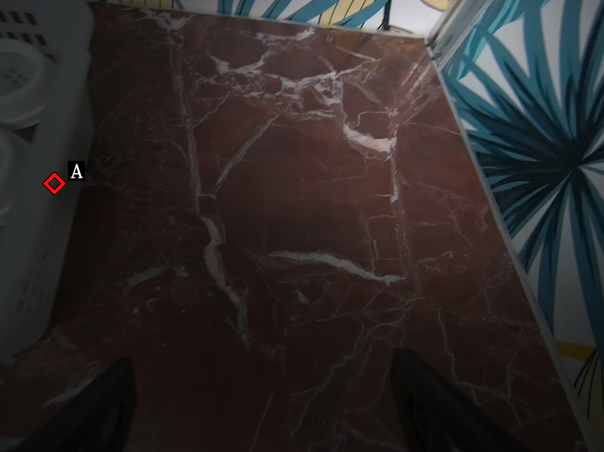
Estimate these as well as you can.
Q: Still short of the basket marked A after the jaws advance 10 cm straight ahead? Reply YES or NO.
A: NO
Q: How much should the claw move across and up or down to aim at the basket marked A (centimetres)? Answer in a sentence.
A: To aim the arm at the basket marked A, jog it 11.3 cm left and 3.6 cm up.
